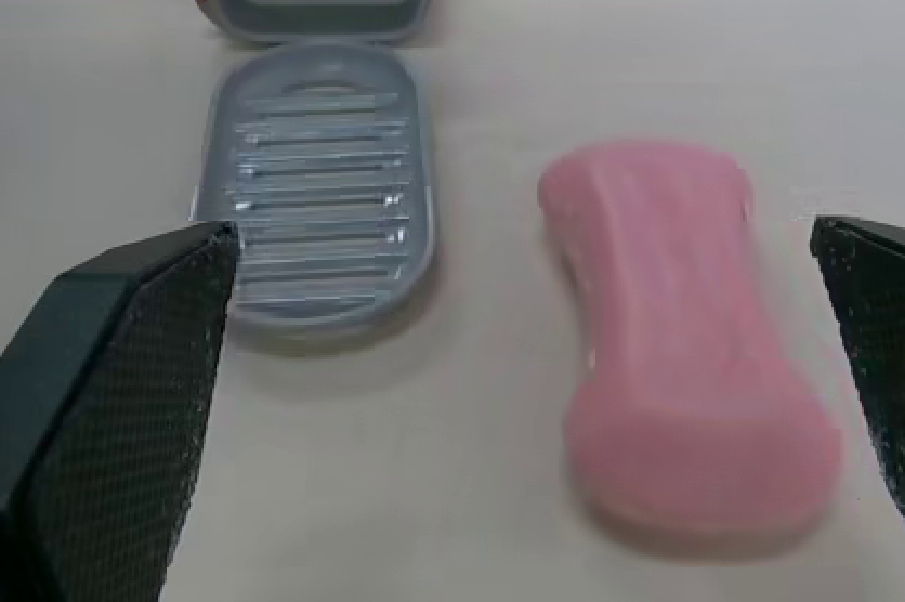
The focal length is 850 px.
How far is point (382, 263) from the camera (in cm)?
17.3
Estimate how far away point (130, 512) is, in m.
0.069
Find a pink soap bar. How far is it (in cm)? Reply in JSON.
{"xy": [696, 434], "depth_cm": 12.8}
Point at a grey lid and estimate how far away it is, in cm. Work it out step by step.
Position in the image: (317, 163)
Opposite edges: (196, 202), (429, 175)
Apparent span = √((429 − 196)² + (202 − 175)²) = 235 px
Actual span ≈ 5.2 cm
Distance = focal length × actual span / apparent span = 850 × 5.2 / 235 = 18.8 cm
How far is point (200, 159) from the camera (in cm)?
19.9
